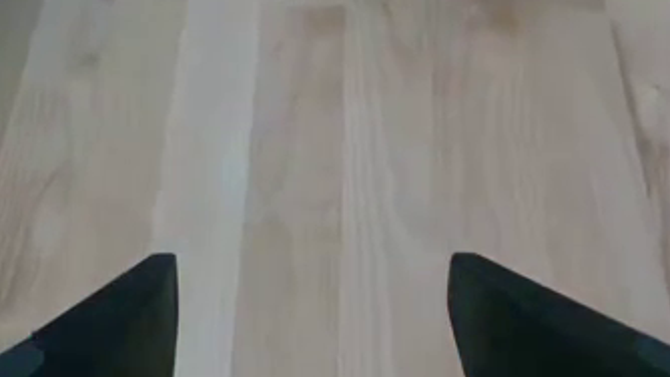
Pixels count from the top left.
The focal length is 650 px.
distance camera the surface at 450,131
That's 13.1 inches.
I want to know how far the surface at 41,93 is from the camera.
14.0 inches or so.
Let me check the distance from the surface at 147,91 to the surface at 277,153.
My estimate is 3.4 inches.
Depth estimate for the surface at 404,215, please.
About 12.4 inches from the camera.
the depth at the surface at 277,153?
Roughly 13.1 inches.
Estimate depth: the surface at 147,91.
It's roughly 13.9 inches from the lens.
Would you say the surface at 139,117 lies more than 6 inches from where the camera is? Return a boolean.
True
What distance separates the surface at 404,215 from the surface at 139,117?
The distance is about 6.0 inches.
